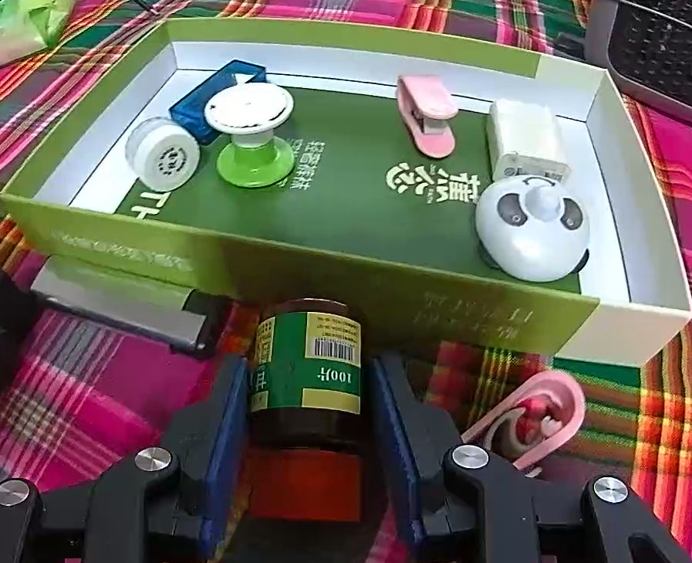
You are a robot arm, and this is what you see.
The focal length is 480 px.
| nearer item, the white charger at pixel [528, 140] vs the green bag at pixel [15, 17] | The white charger. |
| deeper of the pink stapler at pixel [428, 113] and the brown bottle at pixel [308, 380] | The pink stapler. |
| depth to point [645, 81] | 0.227 meters. |
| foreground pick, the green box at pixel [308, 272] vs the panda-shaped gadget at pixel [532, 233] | The green box. |
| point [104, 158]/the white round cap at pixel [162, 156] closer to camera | The white round cap at pixel [162, 156]. |
